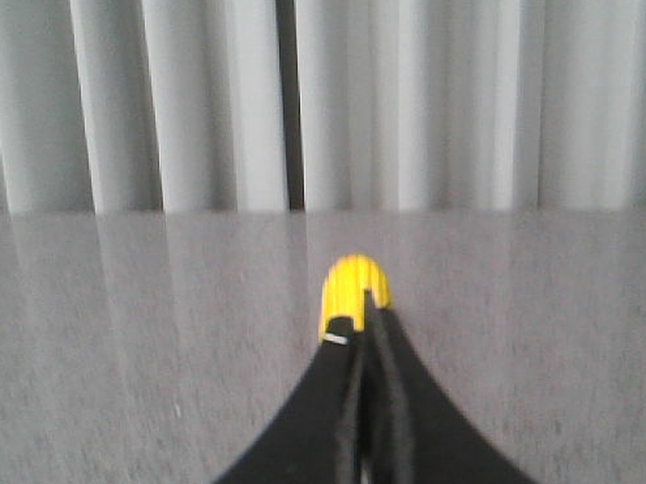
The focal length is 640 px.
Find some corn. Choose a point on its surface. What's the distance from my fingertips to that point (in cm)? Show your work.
Where the fingertips would meet: pixel (369, 362), depth: about 11.7 cm
Corn: pixel (354, 283), depth: about 44.3 cm
Ahead = object depth - fingertip depth = 44.3 - 11.7 = 32.6 cm
Right of the fingertips: about -0.2 cm
Down from the fingertips: about 3.6 cm
Total distance = sqrt(ahead^2 + right^2 + down^2) = sqrt(32.6^2 + (-0.2)^2 + 3.6^2) = 32.8 cm
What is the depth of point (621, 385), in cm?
40.1
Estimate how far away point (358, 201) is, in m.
0.78
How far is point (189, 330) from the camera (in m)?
0.48
